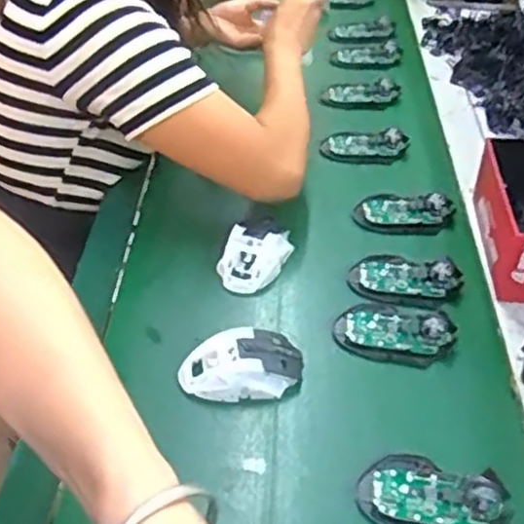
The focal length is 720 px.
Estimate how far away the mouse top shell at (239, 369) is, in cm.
69.9
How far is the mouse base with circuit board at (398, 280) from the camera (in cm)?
78.4
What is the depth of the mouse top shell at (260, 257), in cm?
82.2
